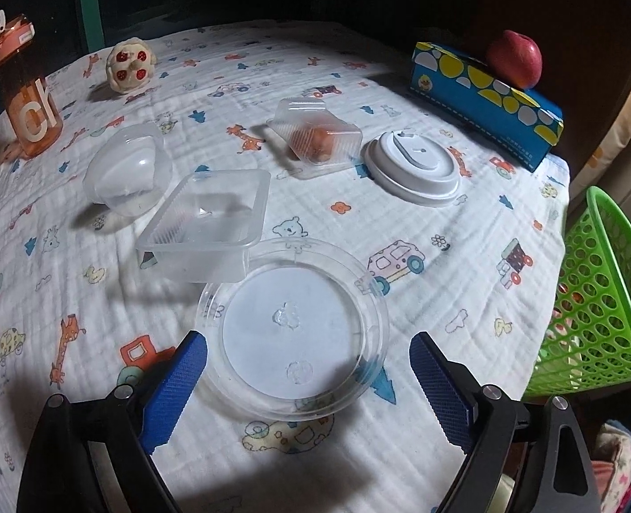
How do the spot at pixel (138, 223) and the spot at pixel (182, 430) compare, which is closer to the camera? The spot at pixel (182, 430).
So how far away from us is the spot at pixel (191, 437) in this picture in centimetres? About 10.3 centimetres.
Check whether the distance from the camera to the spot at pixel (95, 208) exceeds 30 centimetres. No.
